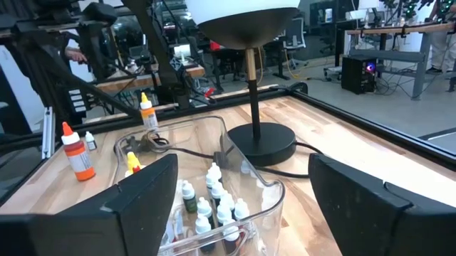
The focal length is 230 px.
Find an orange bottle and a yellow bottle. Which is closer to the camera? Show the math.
Orange bottle: pixel (76, 153), depth ≈ 44.0 cm
Yellow bottle: pixel (147, 111), depth ≈ 59.4 cm
Depths: 44.0 < 59.4
Closer: orange bottle
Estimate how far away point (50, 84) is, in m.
0.632
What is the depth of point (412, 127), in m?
2.200
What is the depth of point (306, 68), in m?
4.358
